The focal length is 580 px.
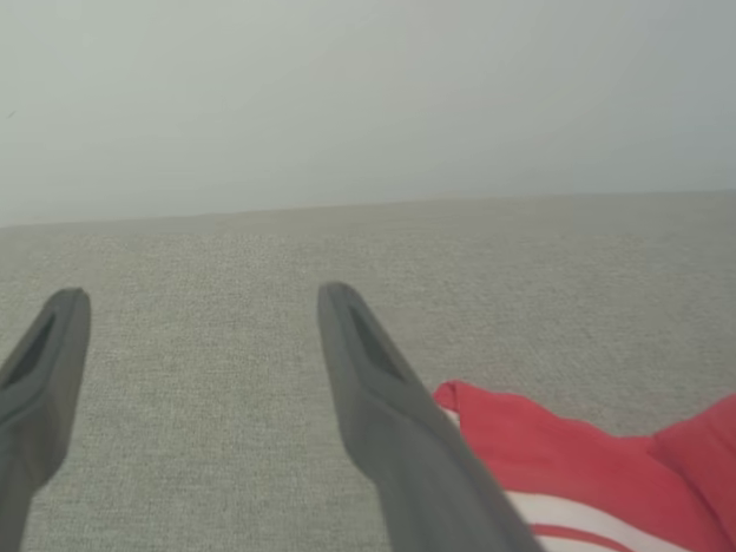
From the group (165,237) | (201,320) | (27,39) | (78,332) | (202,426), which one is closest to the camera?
(78,332)

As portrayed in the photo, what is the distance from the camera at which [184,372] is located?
0.938 ft

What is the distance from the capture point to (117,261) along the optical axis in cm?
38.7

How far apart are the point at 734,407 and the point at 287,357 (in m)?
0.179

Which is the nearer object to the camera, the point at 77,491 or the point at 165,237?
the point at 77,491

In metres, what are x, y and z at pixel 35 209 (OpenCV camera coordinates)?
(-0.411, -0.084, 0.655)

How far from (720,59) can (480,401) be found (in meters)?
0.580

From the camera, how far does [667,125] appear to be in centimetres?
68.6

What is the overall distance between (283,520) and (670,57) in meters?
0.623

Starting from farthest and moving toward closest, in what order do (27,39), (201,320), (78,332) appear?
(27,39) > (201,320) > (78,332)

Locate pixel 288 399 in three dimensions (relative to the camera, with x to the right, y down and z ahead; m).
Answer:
(-0.037, 0.058, 0.274)

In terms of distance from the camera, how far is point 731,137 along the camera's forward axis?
70.2 centimetres

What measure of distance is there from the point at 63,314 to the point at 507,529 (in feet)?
0.227

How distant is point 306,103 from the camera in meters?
0.623

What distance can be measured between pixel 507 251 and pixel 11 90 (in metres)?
0.547

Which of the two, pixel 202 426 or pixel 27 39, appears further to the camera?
pixel 27 39

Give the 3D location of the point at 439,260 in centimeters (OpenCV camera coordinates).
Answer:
(4.4, -1.1, 38.9)

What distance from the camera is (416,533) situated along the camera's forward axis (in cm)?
7.1

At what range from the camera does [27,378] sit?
2.93 inches

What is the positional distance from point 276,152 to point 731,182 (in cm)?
50.7

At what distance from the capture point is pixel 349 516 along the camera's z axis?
227 mm

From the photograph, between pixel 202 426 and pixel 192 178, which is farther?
pixel 192 178

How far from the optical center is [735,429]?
0.700 feet
